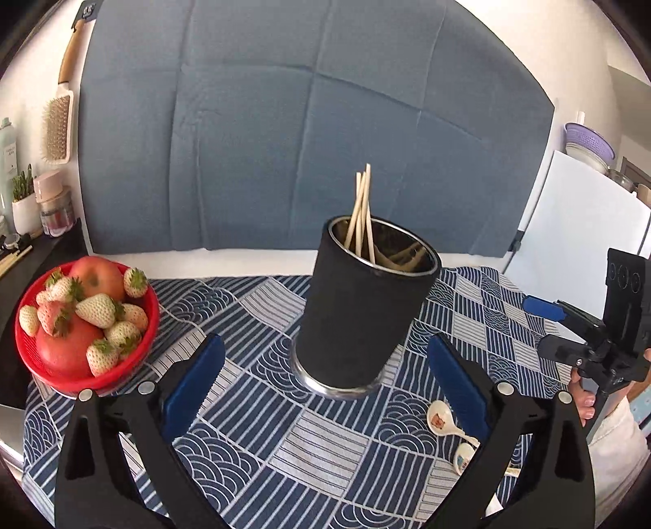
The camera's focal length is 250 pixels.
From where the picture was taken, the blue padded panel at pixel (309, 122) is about 33.6 centimetres away.
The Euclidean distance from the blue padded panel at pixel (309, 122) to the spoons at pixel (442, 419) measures 44.1 centimetres.
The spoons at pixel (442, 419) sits 22.9 centimetres from the camera.
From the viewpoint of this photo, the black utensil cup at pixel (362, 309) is 18.5 centimetres away.
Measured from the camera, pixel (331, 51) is 27.4 centimetres away.
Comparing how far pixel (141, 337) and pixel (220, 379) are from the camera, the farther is pixel (220, 379).
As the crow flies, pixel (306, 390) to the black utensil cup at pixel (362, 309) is 12.6 centimetres.
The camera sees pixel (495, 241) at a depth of 68.1 centimetres.
